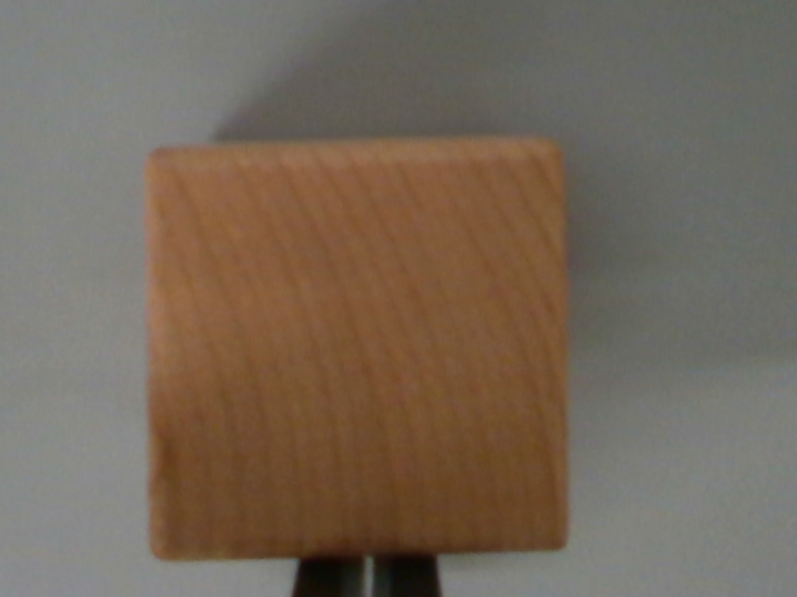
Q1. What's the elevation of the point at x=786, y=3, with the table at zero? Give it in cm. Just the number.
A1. 0.0

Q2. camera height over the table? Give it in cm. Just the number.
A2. 16.4

